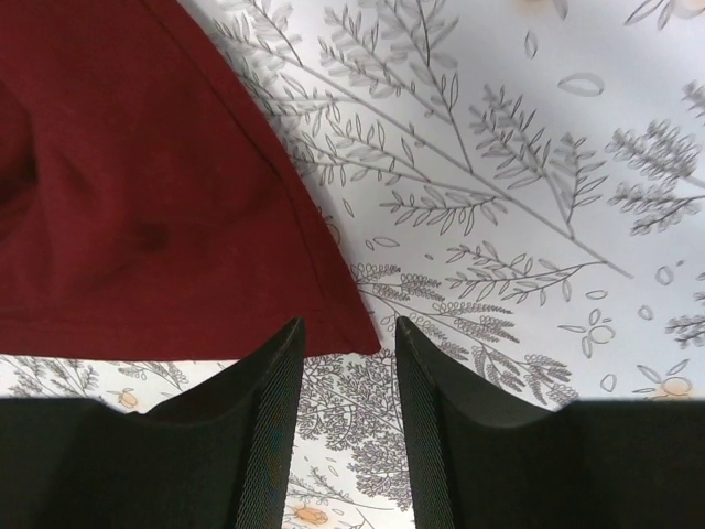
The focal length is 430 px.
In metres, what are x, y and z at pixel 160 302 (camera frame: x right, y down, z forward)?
(-0.088, 0.015, 0.197)

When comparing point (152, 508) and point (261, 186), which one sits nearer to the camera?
point (152, 508)

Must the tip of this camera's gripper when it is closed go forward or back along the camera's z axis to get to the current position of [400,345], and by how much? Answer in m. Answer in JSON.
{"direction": "back", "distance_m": 0.022}

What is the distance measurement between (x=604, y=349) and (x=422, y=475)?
4.20 inches

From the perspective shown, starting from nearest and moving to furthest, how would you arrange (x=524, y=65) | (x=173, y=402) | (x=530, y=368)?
(x=173, y=402) → (x=524, y=65) → (x=530, y=368)

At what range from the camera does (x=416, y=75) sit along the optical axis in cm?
12.6

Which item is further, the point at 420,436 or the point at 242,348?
the point at 242,348

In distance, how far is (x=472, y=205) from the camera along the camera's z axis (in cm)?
14.2

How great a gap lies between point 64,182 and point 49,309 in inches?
3.52

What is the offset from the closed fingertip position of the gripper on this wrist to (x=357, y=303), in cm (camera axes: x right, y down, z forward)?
(0.3, -0.6, 2.2)

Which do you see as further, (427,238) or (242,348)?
(242,348)

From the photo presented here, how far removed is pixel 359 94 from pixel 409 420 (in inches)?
3.75

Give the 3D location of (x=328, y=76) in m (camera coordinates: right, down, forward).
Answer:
(-0.007, -0.059, 0.131)

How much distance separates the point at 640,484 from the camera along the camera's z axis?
30 millimetres

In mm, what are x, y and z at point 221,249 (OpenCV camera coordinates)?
(-52, -8, 173)

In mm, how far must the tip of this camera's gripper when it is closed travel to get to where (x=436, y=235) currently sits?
43

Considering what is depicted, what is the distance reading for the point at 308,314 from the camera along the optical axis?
0.594 feet

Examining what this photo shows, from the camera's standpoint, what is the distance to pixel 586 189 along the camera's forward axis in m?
0.132

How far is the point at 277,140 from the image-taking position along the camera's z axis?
142 mm

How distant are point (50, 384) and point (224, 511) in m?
0.249

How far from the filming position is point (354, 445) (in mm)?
219

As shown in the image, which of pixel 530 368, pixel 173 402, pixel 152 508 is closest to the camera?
pixel 152 508

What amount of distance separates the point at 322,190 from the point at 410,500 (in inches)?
7.07

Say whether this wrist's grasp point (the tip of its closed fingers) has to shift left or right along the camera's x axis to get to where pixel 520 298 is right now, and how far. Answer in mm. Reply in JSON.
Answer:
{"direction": "right", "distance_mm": 62}

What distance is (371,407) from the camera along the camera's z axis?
0.202 metres

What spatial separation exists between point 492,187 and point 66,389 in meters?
0.260

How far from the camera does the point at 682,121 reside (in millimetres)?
117
